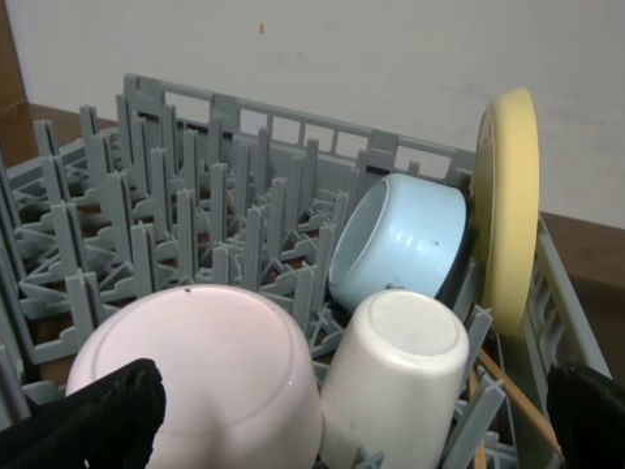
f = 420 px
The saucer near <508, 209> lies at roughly 23.1 centimeters from the camera.
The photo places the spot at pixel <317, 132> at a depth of 51.0 centimeters.
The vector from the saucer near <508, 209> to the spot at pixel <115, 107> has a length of 60.6 centimeters.
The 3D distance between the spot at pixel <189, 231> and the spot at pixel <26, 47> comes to 51.6 centimeters.
